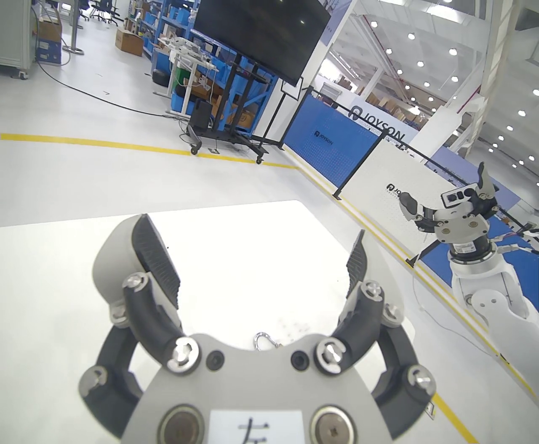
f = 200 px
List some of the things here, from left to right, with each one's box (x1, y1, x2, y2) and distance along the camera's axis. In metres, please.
1. small white table: [0, 201, 384, 444], 0.437 m
2. cardboard box: [115, 29, 144, 56], 3.947 m
3. blue storage bin: [171, 91, 195, 115], 2.704 m
4. blue storage bin: [175, 8, 190, 26], 3.201 m
5. black wheeled tv stand: [187, 54, 268, 164], 2.642 m
6. large black tv screen: [194, 0, 330, 85], 1.896 m
7. cardboard box: [211, 96, 256, 129], 2.991 m
8. blue partition panel: [284, 94, 378, 187], 3.066 m
9. white partition panel: [341, 140, 455, 254], 2.777 m

